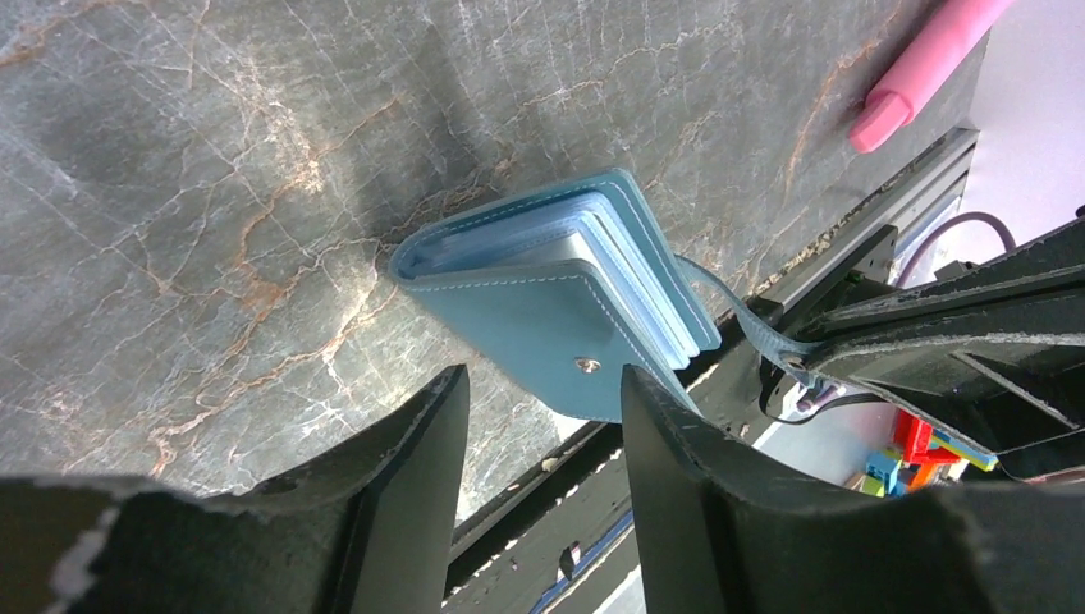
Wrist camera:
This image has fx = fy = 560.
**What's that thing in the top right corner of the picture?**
It's a pink, pen-like object with a rounded tip, perhaps a marker or highlighter.

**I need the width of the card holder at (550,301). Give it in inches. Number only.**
2.6

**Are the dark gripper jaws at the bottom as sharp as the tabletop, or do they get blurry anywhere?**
The jaws get blurry toward the bottom corners of the picture, while the tabletop looks fairly sharp.

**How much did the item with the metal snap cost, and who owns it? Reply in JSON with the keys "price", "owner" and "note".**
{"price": null, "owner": null, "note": "The photo doesn't show what it cost or who owns it, so I can't tell."}

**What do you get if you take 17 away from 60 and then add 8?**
You get 51.

